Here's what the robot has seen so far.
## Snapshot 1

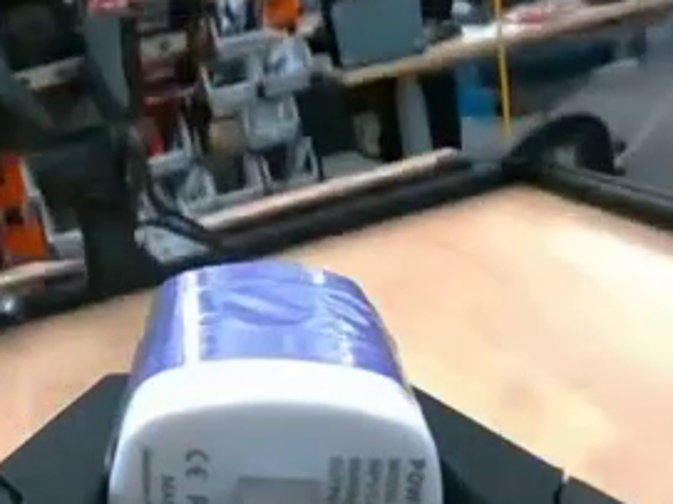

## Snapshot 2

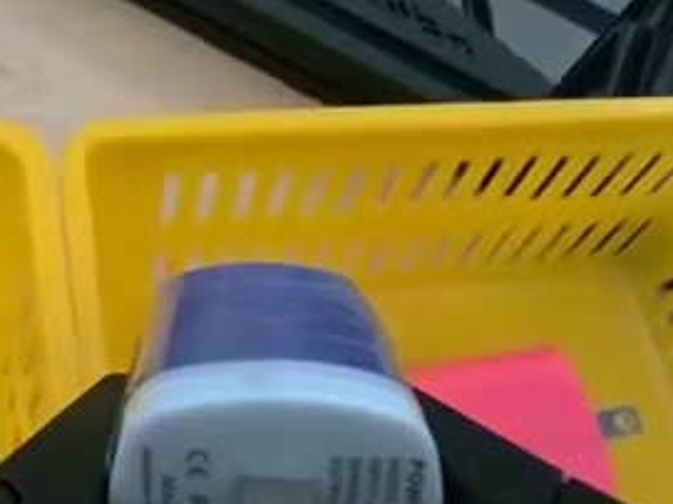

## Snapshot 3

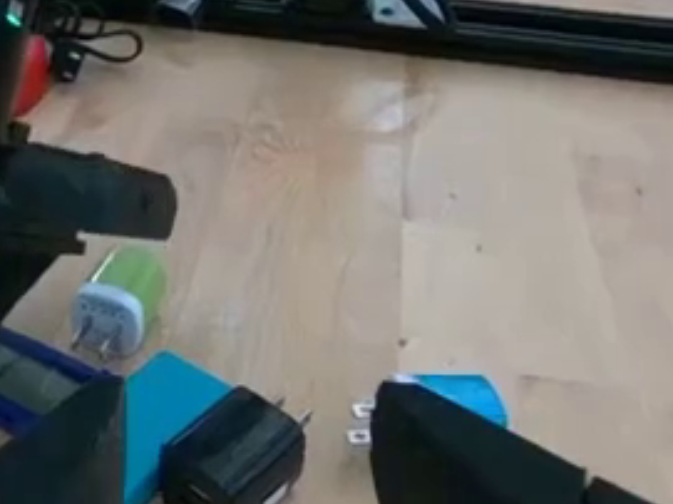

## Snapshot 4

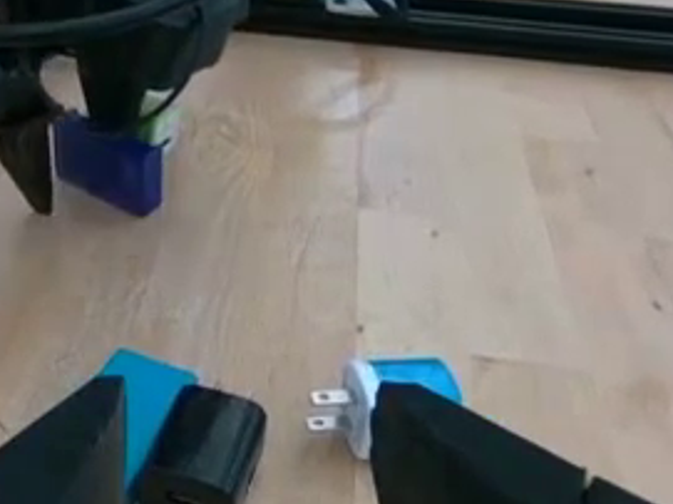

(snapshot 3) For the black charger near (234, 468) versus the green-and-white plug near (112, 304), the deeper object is the green-and-white plug.
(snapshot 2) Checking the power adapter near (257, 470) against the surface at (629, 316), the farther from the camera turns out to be the surface at (629, 316).
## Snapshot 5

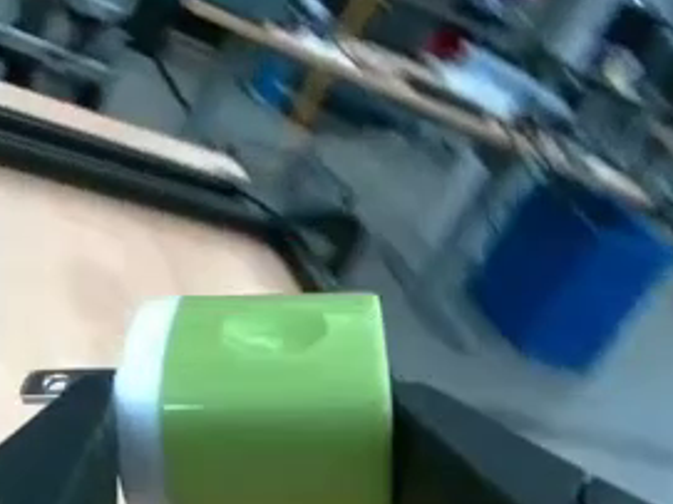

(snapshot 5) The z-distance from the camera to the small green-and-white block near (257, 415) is 9.2cm.
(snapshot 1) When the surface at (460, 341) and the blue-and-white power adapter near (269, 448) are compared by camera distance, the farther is the surface at (460, 341).
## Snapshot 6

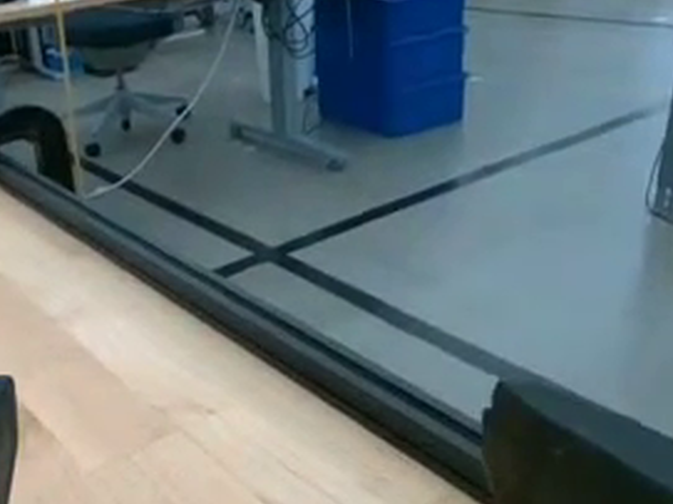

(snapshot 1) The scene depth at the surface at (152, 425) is 6.8cm.
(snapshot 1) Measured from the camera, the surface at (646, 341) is 46.0cm away.
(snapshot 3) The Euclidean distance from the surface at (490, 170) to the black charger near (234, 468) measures 28.0cm.
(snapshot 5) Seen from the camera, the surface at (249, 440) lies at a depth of 9.2cm.
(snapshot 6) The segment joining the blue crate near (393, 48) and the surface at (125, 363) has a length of 301.6cm.
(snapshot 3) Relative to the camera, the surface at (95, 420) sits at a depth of 8.5cm.
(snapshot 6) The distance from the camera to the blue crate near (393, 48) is 328.6cm.
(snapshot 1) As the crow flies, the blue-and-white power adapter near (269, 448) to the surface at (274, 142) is 235.9cm.
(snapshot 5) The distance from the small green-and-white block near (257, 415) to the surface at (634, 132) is 531.0cm.
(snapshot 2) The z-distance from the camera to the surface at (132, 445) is 7.1cm.
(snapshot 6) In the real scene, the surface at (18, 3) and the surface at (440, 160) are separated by 174.3cm, point to point.
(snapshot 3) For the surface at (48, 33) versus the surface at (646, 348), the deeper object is the surface at (48, 33).
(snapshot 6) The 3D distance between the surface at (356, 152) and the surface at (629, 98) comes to 134.5cm.
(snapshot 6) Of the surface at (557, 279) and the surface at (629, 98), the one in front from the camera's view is the surface at (557, 279).
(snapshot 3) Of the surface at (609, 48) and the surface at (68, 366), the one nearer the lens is the surface at (68, 366).
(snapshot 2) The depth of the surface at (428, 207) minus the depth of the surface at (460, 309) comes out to -2.8cm.
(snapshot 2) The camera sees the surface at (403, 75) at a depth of 21.0cm.
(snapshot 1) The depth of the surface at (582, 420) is 39.8cm.
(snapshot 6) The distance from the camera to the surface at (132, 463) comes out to 33.8cm.
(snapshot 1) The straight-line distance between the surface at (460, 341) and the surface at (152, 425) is 43.6cm.
